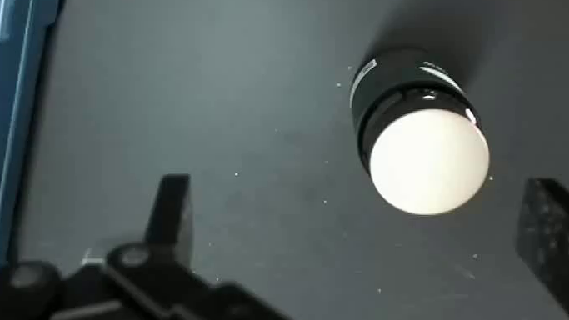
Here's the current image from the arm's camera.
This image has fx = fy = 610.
- bottle position in the image: (426, 161)
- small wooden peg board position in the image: Not in view.
